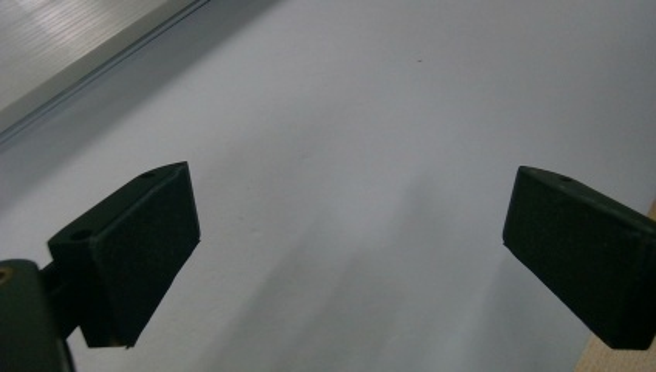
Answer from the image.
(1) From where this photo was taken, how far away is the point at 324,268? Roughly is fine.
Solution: Approx. 135 mm.
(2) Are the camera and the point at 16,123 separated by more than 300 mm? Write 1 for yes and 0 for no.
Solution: 0
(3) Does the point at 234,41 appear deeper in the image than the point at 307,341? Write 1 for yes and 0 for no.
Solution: 1
